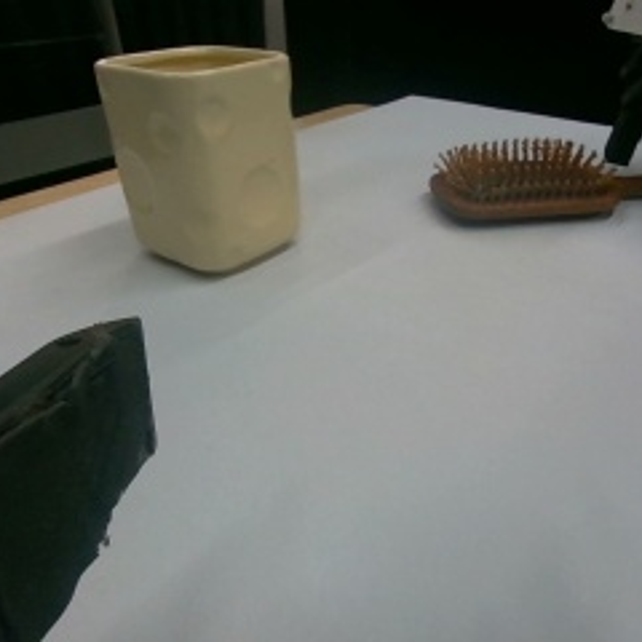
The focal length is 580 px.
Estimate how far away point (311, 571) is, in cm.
17.7
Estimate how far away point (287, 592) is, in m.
0.170
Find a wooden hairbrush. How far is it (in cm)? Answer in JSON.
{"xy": [517, 180], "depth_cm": 40.3}
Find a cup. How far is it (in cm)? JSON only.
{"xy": [196, 100], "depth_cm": 27.7}
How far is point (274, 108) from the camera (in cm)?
31.3
